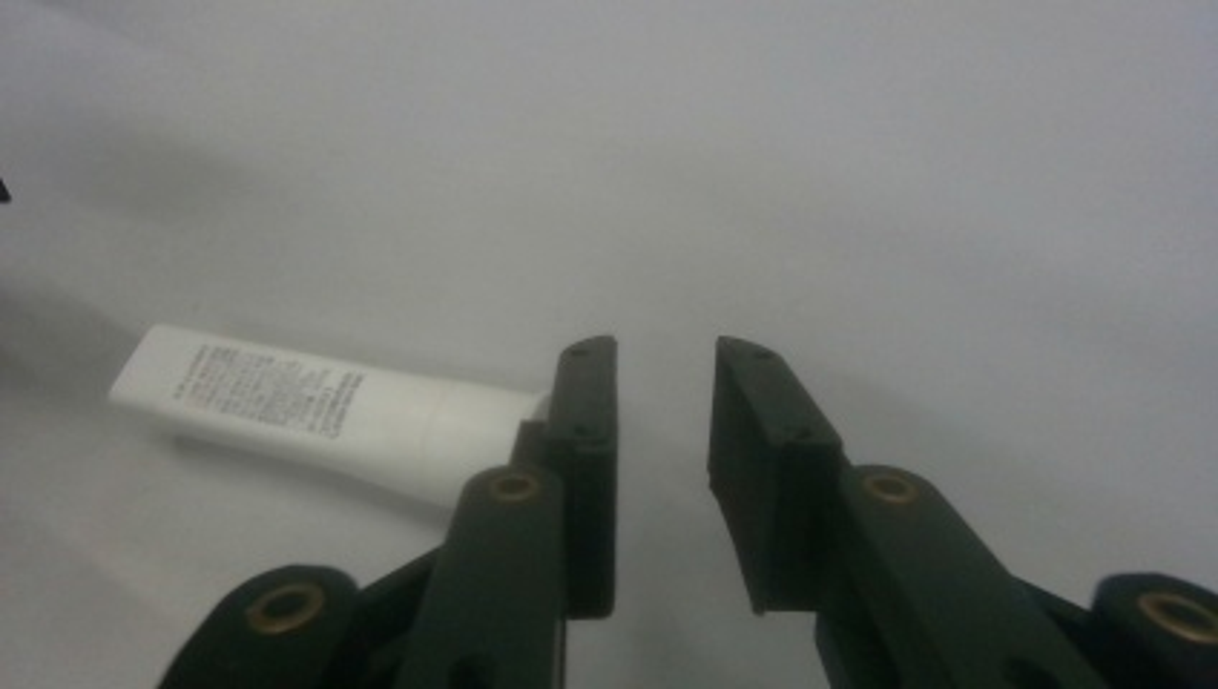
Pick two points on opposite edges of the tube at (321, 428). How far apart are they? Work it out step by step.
True span ~ 2.1 cm
Edge pixels: (316, 465), (333, 360)
Span in pixels = sqrt((333 - 316)**2 + (465 - 360)**2) = 106 px
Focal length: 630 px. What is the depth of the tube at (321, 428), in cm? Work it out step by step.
Distance from the camera = focal length * true span / span in pixels = 630 * 2.1 / 106 = 12.5 cm
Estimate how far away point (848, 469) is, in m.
0.07
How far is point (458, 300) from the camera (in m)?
0.15
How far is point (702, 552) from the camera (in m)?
0.12
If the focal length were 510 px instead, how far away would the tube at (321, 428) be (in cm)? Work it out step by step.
Distance from the camera = focal length * true span / span in pixels = 510 * 2.1 / 106 = 10.1 cm
